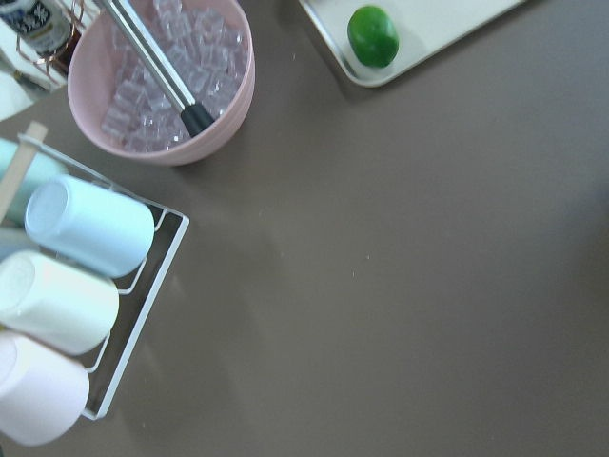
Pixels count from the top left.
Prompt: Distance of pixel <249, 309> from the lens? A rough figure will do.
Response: About 46 cm.

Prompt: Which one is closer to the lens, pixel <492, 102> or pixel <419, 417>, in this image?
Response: Pixel <419, 417>.

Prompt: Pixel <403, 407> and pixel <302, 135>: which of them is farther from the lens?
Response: Pixel <302, 135>.

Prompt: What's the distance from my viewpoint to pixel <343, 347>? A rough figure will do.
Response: About 44 cm.

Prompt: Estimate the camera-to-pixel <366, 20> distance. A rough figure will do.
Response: About 45 cm.

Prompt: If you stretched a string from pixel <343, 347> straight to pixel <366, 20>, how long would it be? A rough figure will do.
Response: About 33 cm.

